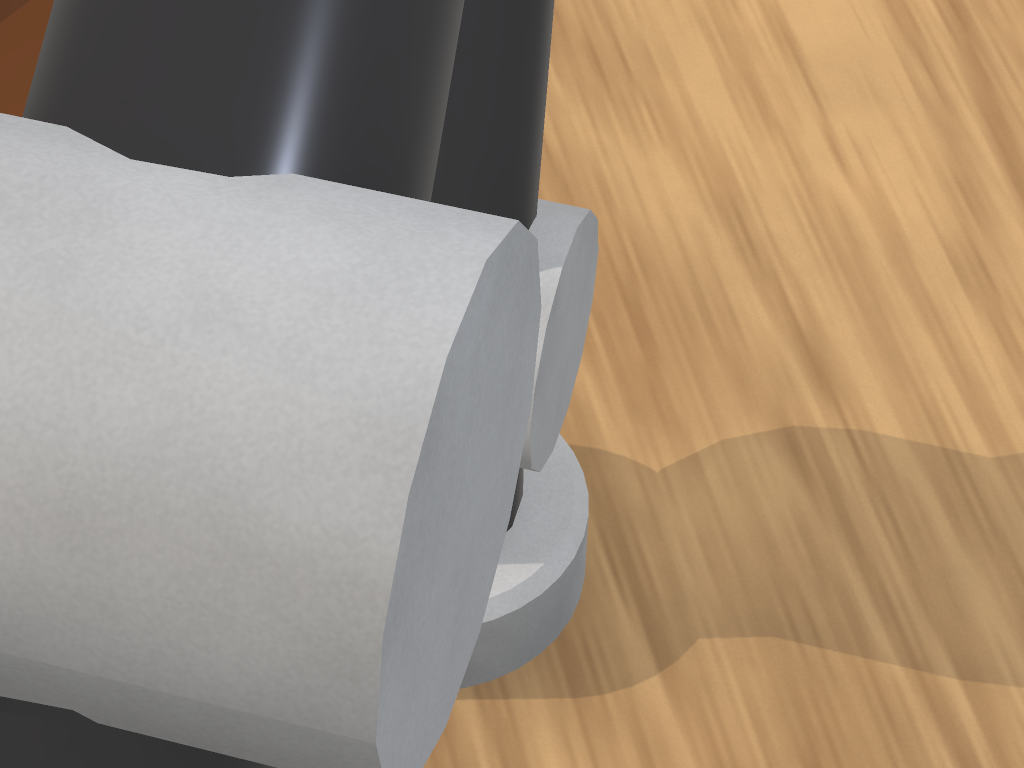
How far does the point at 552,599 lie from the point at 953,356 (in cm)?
16.8

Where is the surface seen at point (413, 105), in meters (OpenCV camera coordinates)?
(-0.012, -0.034, 0.314)

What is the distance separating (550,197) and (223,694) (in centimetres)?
56.4

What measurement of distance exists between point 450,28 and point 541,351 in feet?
0.940

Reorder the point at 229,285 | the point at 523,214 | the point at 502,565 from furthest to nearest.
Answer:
1. the point at 502,565
2. the point at 523,214
3. the point at 229,285

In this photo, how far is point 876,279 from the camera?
2.656ft

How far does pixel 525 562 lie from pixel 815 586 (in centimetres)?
9.1

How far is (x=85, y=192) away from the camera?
28.3 cm

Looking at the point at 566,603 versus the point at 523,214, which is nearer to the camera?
the point at 523,214

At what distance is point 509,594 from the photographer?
682mm

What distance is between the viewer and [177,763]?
29.9 centimetres

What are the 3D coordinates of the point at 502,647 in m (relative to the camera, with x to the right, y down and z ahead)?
(-0.003, 0.070, 0.691)

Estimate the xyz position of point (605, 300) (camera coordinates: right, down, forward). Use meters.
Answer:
(0.029, -0.026, 0.801)

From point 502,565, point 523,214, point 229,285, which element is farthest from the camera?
point 502,565

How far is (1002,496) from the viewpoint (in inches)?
29.59

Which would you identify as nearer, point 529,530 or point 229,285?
point 229,285

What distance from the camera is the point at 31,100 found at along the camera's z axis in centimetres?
31.2

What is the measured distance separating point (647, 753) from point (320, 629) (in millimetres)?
432

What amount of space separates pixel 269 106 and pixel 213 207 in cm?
2.1

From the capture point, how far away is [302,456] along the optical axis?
0.266 m

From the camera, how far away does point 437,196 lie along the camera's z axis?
1.964 feet

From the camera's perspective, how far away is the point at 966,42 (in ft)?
2.906
